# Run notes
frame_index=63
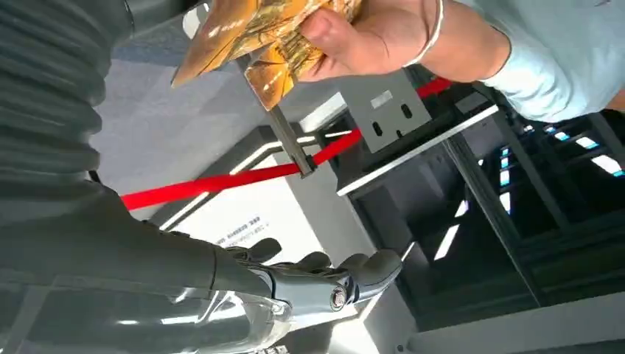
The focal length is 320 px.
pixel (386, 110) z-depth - 101.4 cm
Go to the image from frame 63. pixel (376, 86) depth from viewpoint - 103.4 cm
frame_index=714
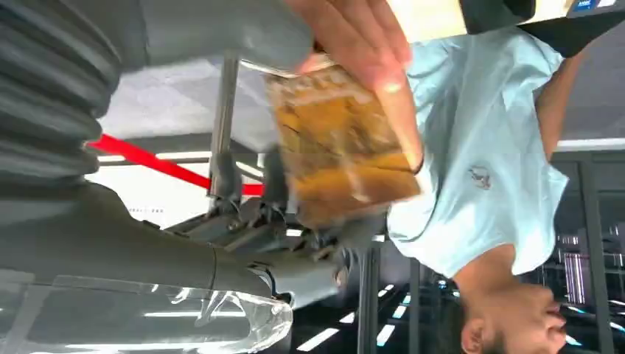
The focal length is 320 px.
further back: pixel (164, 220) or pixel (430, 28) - Pixel (164, 220)
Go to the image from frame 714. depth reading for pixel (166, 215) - 315.5 cm
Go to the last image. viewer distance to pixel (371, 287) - 336.0 cm
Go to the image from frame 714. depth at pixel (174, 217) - 313.5 cm
